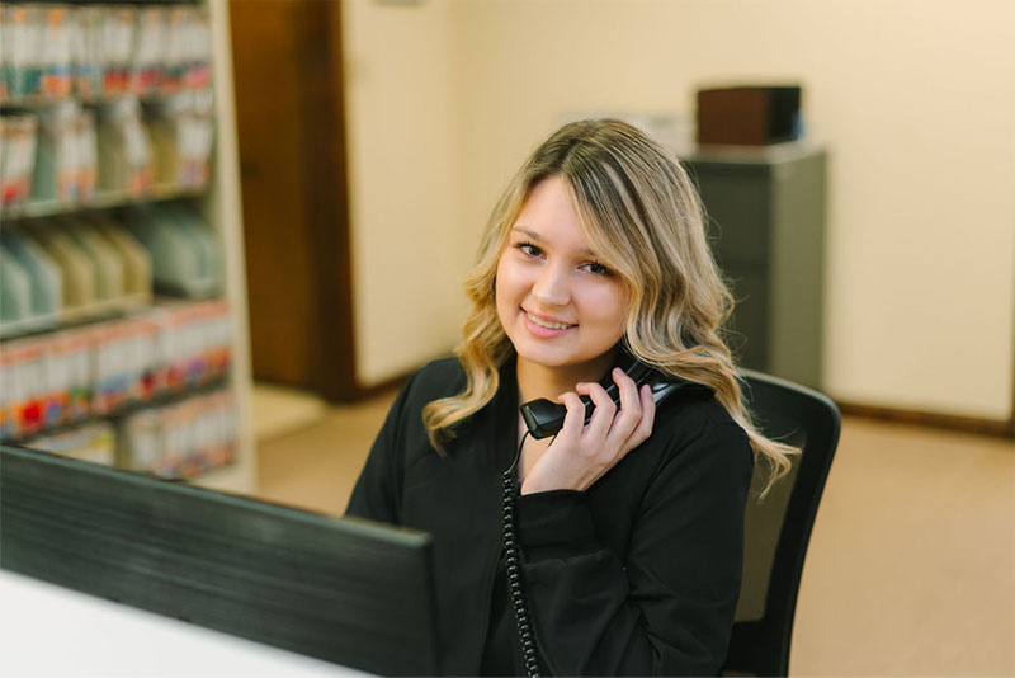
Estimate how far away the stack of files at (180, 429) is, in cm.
354.3
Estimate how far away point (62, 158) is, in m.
3.117
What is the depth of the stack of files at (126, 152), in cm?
328.3
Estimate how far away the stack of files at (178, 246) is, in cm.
354.3
